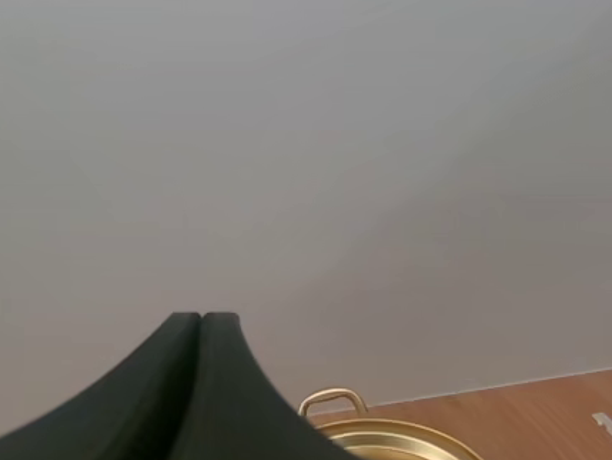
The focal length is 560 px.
What's the depth of pixel (x=298, y=322) in this frame, in meters? Number only.
0.508
Is pixel (x=434, y=99) more distant from the camera than 0.3 m? Answer yes or no.
Yes.
I'd like to know the distance between pixel (x=199, y=287) and pixel (x=241, y=372). (in meters) Number only.
0.401
Find the depth of pixel (x=141, y=113). (in meters) Number only.
0.426
Compared with pixel (x=93, y=360), is pixel (x=241, y=372) closer to the camera? Answer yes or no.
Yes.
What's the camera's distance to pixel (x=199, y=287), in meters? Number only.
0.482
Pixel (x=201, y=159) — depth, in meters? Number only.
0.445
